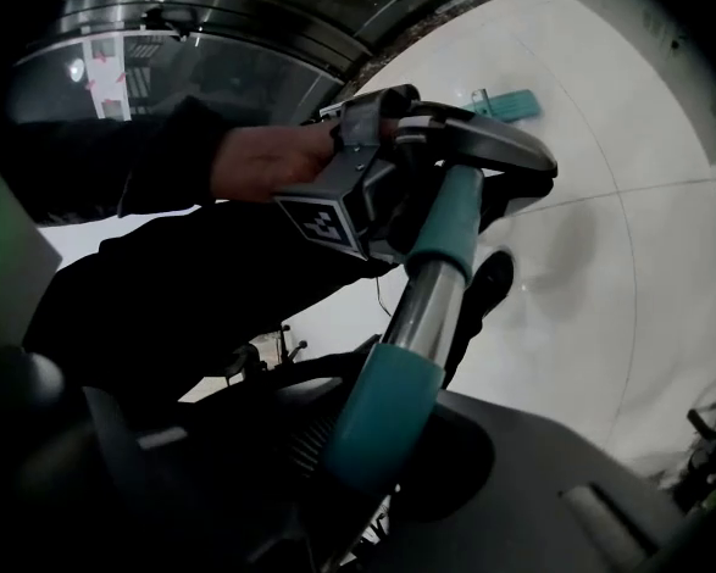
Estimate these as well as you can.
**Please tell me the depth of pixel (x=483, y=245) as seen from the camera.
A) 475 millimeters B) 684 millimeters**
A) 475 millimeters

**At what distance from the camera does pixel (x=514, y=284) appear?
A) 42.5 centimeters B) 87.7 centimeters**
A) 42.5 centimeters

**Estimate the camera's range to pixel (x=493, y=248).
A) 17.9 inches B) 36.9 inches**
A) 17.9 inches

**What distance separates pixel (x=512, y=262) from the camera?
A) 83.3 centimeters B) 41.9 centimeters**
B) 41.9 centimeters

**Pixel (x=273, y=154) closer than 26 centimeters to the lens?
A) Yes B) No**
A) Yes

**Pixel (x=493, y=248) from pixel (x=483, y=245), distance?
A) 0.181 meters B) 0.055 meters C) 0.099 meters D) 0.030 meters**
D) 0.030 meters

